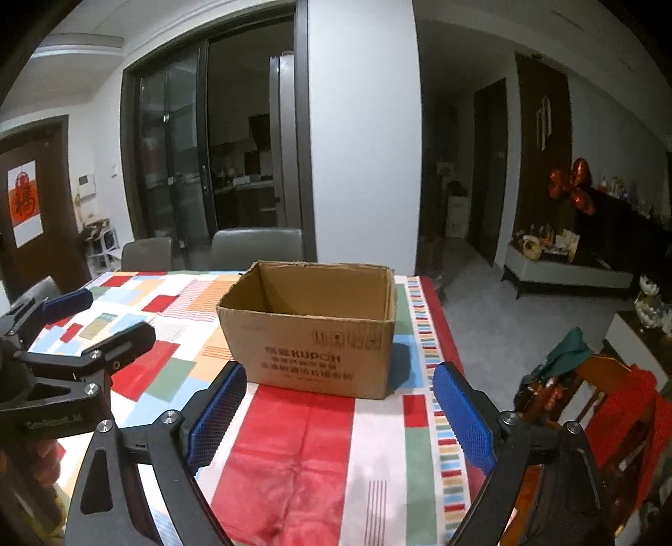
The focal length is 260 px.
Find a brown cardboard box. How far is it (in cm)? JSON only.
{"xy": [304, 326], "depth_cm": 30.1}
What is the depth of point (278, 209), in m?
1.696
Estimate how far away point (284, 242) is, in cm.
80.4
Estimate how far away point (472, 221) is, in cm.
306.2
